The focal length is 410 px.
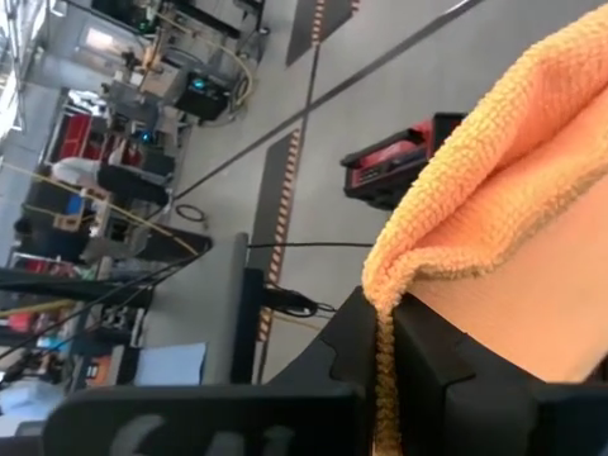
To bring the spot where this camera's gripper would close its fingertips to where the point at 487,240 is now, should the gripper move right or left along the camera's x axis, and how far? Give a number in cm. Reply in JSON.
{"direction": "right", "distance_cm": 2.5}

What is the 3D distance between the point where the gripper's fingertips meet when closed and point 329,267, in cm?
200.5

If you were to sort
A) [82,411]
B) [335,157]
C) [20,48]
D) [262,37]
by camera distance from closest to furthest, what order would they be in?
[82,411], [335,157], [262,37], [20,48]

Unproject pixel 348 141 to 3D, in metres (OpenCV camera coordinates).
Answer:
(0.253, -0.481, 2.270)

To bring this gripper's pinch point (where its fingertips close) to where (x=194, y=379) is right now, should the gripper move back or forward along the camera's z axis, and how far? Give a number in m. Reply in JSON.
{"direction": "forward", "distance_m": 0.465}

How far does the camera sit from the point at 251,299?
57.5 centimetres

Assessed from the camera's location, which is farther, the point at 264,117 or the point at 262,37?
the point at 262,37

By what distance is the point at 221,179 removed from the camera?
3.962m

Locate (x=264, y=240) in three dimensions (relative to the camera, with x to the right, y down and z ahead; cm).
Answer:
(-26.4, 8.2, 282.9)

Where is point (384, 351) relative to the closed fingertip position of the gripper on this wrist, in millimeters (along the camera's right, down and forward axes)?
(-2, 7, -20)

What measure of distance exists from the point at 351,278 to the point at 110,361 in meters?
1.195

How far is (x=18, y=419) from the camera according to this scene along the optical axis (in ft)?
9.914

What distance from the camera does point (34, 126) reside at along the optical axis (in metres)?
4.750

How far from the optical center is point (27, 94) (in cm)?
468.5

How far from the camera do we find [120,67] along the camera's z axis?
4849 millimetres

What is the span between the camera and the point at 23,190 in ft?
15.488

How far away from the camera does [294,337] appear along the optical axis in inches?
86.15

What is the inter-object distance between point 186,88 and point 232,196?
1.463 metres

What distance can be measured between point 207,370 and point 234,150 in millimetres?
3477

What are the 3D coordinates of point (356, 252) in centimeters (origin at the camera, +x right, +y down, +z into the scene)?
(25.4, 11.8, 194.9)

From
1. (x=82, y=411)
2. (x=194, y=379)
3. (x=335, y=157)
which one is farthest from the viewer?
(x=335, y=157)

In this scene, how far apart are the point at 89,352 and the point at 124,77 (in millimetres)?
3648

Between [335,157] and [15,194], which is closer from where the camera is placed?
[335,157]

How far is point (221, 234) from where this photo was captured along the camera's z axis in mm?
3566

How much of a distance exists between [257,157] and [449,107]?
1.914m

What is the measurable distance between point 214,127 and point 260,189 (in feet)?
6.125

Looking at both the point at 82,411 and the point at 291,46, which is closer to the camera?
the point at 82,411
